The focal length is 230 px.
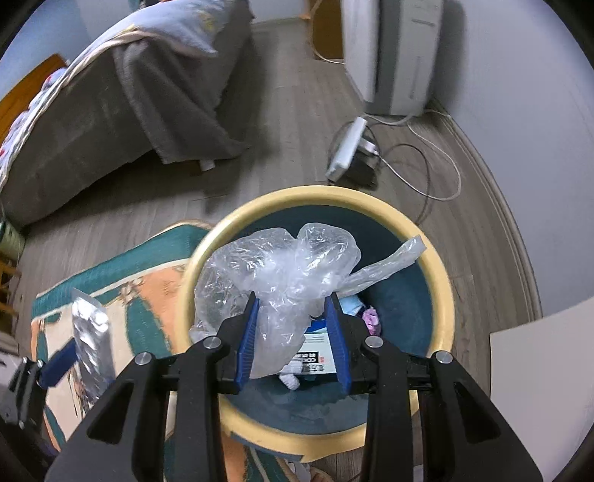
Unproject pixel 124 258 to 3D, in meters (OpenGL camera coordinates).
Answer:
(-0.235, -0.023, -0.254)

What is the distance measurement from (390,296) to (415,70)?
725 mm

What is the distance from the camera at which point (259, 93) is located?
85.7 cm

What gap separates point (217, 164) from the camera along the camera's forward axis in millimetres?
663

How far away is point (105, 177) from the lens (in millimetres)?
743

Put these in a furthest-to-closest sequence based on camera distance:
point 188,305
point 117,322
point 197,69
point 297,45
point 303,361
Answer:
point 297,45 > point 197,69 > point 303,361 > point 117,322 > point 188,305

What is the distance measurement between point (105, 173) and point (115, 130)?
0.667 feet

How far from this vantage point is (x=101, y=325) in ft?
0.731

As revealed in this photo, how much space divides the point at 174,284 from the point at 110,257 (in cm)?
54.9

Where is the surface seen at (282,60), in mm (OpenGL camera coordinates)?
(-83, 1056, -1055)

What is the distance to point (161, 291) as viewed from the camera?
0.761 ft

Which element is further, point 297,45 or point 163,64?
point 297,45

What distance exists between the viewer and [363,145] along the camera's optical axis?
1.942 feet

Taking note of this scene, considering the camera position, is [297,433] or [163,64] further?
[163,64]

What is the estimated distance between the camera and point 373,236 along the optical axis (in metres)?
0.246

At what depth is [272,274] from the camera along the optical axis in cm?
10.7

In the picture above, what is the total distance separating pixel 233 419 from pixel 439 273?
223 mm
